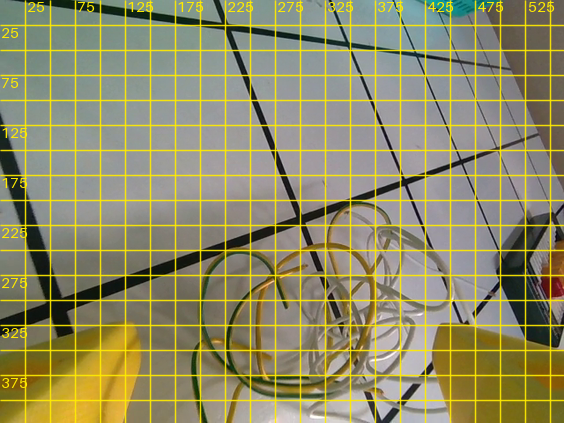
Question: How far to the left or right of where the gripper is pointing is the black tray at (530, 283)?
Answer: right: 0.188 meters

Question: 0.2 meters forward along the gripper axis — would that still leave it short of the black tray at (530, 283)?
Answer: no

